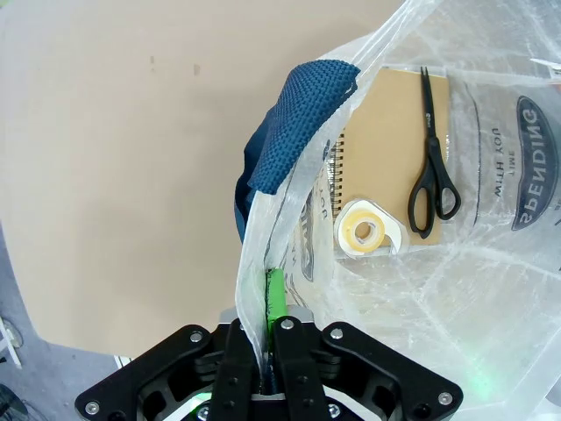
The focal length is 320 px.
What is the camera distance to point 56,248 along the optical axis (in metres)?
0.395

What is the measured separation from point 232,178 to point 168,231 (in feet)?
0.356

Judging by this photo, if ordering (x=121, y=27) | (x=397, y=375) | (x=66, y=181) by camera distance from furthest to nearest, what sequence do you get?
(x=66, y=181) > (x=121, y=27) > (x=397, y=375)

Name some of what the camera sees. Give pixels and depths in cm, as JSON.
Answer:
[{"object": "tape roll", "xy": [367, 232], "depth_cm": 35.4}, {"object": "tan spiral notebook", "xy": [386, 157], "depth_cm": 34.1}]

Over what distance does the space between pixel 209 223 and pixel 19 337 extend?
2292 millimetres

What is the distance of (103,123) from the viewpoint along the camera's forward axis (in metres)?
0.349

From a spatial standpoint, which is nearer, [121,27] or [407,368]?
[407,368]

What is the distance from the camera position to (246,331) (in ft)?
0.343

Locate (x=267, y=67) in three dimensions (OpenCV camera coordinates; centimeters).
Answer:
(-1.4, -16.8, 33.4)

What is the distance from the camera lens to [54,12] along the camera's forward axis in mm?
303

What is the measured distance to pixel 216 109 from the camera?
1.138 ft

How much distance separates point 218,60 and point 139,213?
0.698ft

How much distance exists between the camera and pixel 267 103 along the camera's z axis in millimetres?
345

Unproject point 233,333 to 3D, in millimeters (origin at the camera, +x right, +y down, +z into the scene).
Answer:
(-16, 41, 105)

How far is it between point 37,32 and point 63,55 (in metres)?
0.080

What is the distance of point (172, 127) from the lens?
352 mm

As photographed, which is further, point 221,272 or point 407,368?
point 221,272

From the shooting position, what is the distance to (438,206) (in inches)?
13.77
